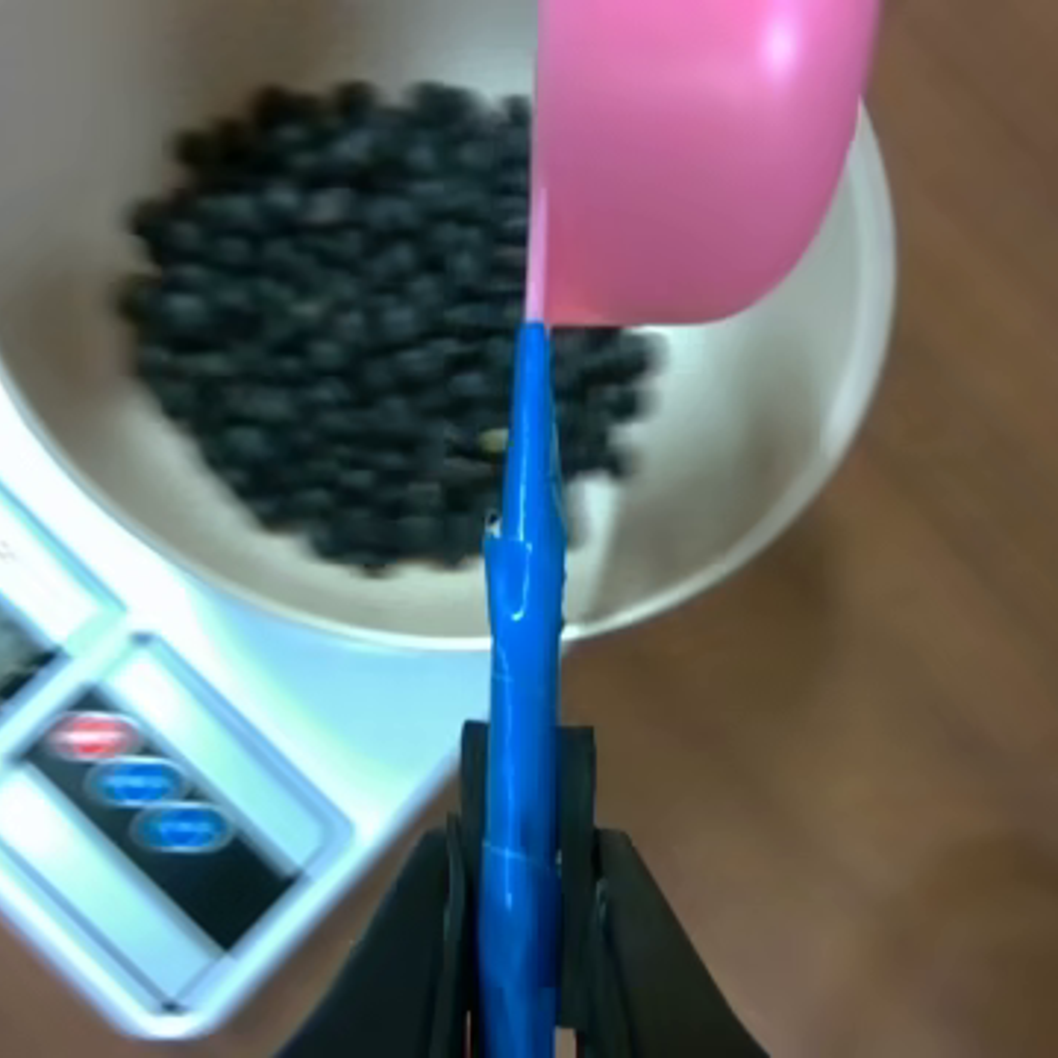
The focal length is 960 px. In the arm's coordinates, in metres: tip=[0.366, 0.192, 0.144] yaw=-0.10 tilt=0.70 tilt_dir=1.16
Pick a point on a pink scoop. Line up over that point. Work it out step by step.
Pink scoop: at (697, 89)
Going straight down, the gripper lands at: (526, 877)
Offset right in the image ≈ 0.016 m
Offset up in the image ≈ 0.084 m
Image right, in the arm's axes = (cos(yaw), sin(yaw)) = (cos(-0.10), sin(-0.10)) = (0.995, -0.100)
Image up, in the arm's axes = (-sin(yaw), cos(yaw)) = (0.100, 0.995)
Move = offset right × image right + offset up × image up = 0.016 × (0.995, -0.100) + 0.084 × (0.100, 0.995) = (0.024, 0.082) m
Goal = tip + move = (0.366, 0.192) + (0.024, 0.082) = (0.390, 0.274) m
Length of the move = √(0.024² + 0.082²) = 0.085 m
Lined up already (within 0.02 m)? 0.085 ≥ 0.02, so no
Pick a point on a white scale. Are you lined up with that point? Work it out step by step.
White scale: at (157, 759)
Going straight down, the gripper lands at: (526, 877)
Offset right in the image ≈ -0.050 m
Offset up in the image ≈ 0.010 m
Image right, in the arm's axes = (cos(yaw), sin(yaw)) = (cos(-0.10), sin(-0.10)) = (0.995, -0.100)
Image up, in the arm's axes = (-sin(yaw), cos(yaw)) = (0.100, 0.995)
Move = offset right × image right + offset up × image up = -0.050 × (0.995, -0.100) + 0.010 × (0.100, 0.995) = (-0.049, 0.015) m
Goal = tip + move = (0.366, 0.192) + (-0.049, 0.015) = (0.317, 0.207) m
Length of the move = √((-0.049)² + 0.015²) = 0.051 m
Lined up (within 0.02 m)? 0.051 ≥ 0.02, so no
